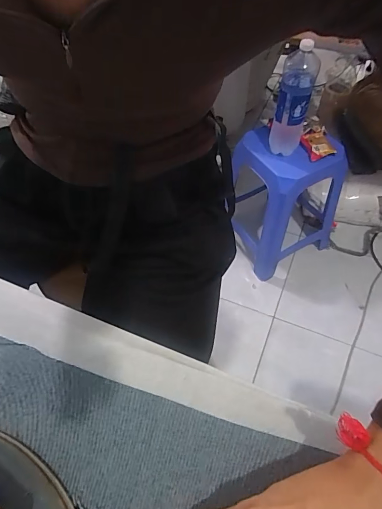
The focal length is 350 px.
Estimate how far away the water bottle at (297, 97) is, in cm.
96.3
